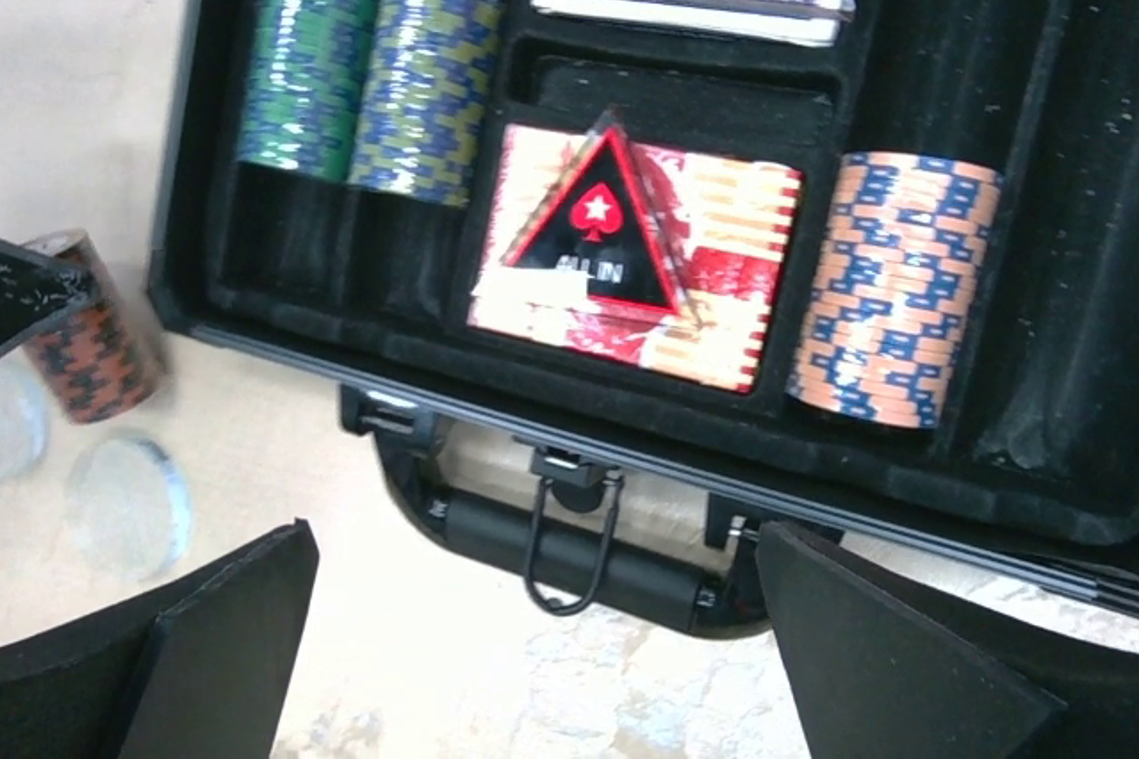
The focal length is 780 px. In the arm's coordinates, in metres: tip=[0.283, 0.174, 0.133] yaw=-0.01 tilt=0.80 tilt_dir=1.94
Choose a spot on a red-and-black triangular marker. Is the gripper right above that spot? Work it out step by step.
Red-and-black triangular marker: pixel (594, 237)
Spot straight below the gripper: (627, 470)
Gap right in the image ≈ -0.013 m
Gap up in the image ≈ 0.066 m
Image right, in the arm's axes = (cos(yaw), sin(yaw)) = (cos(-0.01), sin(-0.01)) = (1.000, -0.010)
Image up, in the arm's axes = (-sin(yaw), cos(yaw)) = (0.010, 1.000)
Move = gap right × image right + gap up × image up = -0.013 × (1.000, -0.010) + 0.066 × (0.010, 1.000) = (-0.012, 0.066) m
Target = tip + move = (0.283, 0.174) + (-0.012, 0.066) = (0.271, 0.240) m
Length of the move = √((-0.012)² + 0.066²) = 0.067 m
Lined up (within 0.02 m)? 0.067 ≥ 0.02, so no
